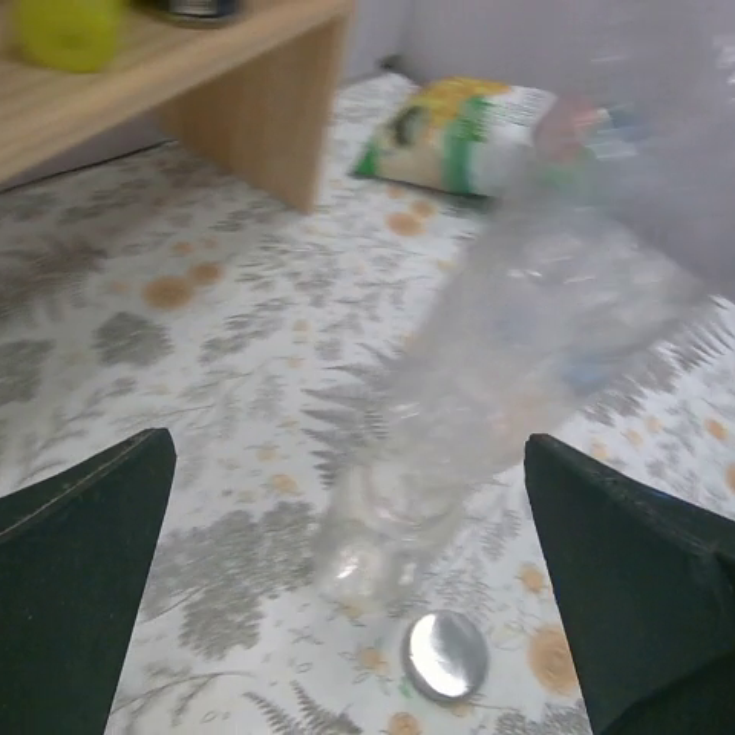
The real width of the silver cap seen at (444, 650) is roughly 0.056 m.
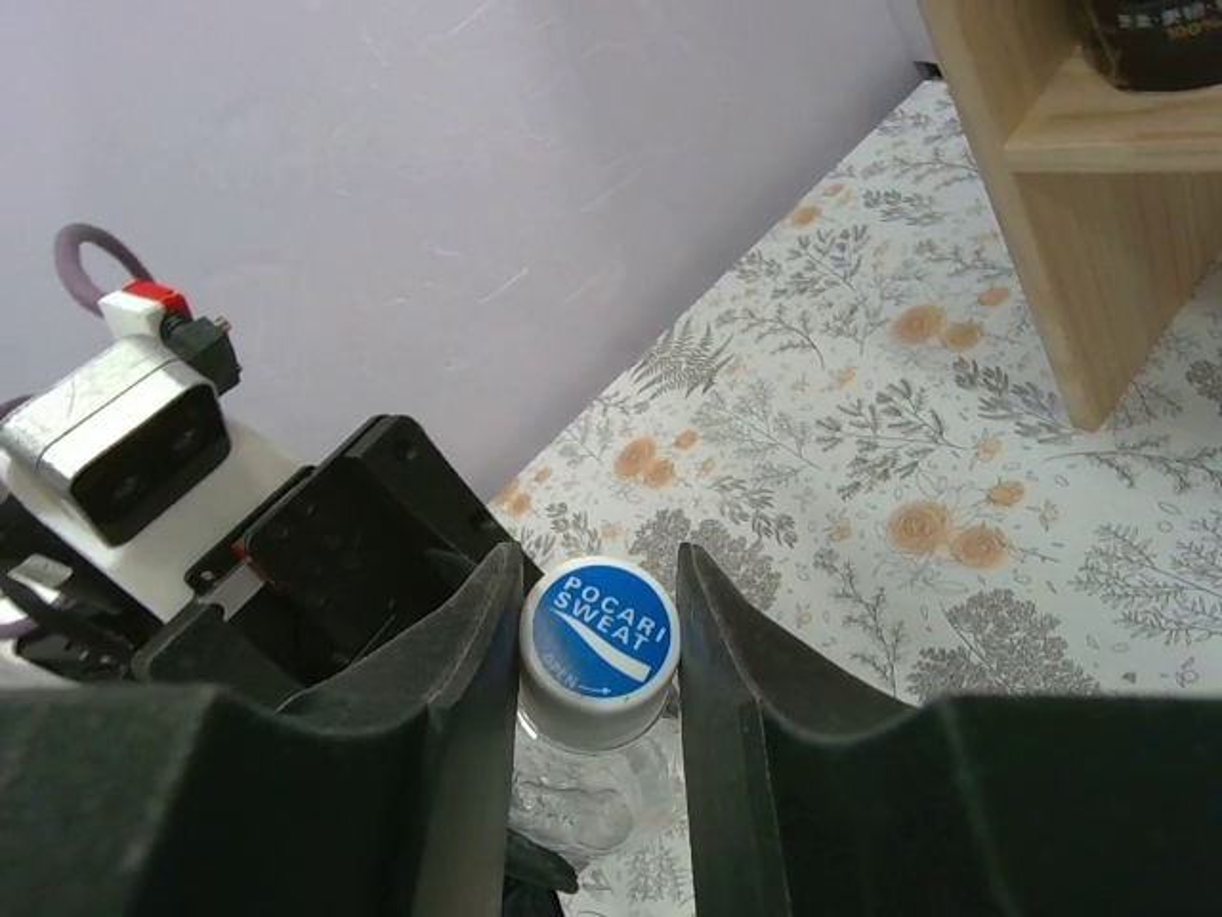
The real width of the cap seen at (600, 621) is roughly 0.019 m.
